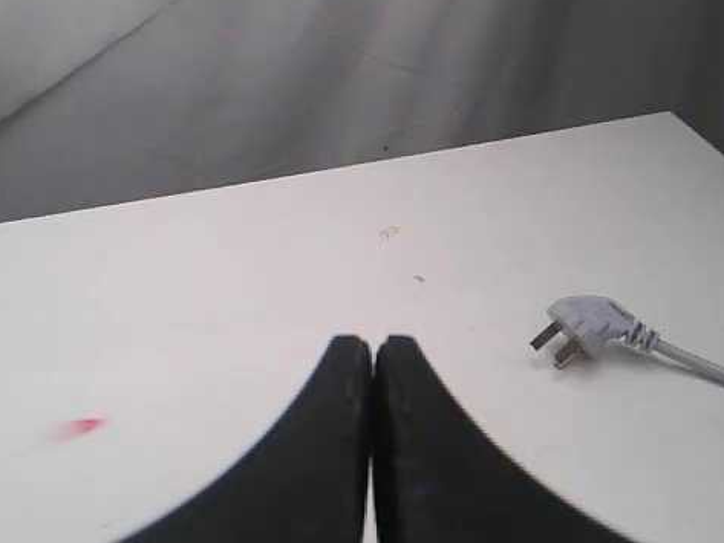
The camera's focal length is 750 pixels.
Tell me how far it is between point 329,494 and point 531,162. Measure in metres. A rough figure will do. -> roughly 0.60 m
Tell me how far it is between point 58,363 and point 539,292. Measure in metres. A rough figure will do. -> roughly 0.31 m
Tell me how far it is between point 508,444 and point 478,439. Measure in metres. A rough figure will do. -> roughly 0.32 m
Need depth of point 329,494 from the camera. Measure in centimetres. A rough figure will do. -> That's 7 cm.
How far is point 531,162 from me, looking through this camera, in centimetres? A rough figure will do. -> It's about 64 cm away.
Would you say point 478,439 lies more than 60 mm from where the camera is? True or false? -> true
